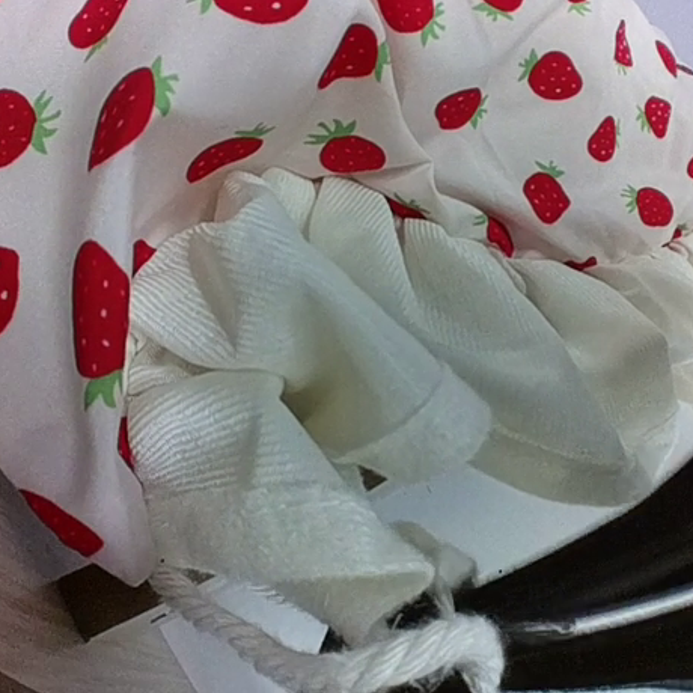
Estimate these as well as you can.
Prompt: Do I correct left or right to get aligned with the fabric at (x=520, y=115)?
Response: Right.

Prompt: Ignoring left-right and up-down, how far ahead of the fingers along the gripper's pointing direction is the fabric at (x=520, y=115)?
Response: ~9.1 centimeters.

